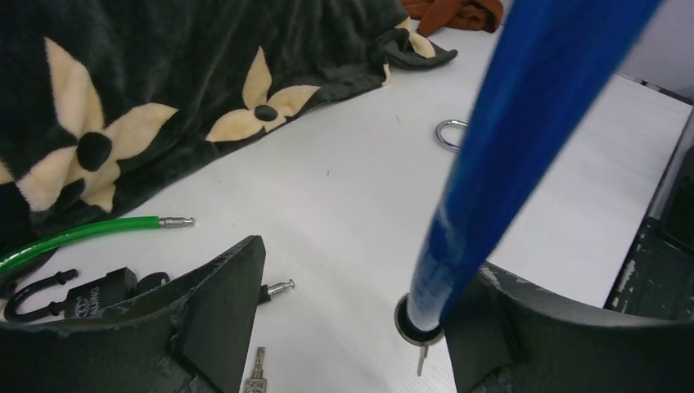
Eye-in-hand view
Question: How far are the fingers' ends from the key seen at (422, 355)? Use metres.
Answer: About 0.186 m

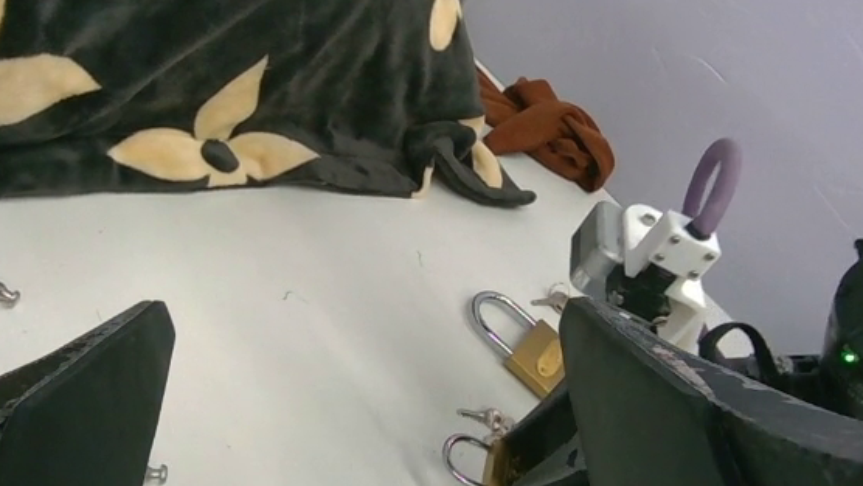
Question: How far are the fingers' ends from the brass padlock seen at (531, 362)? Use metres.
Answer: About 0.376 m

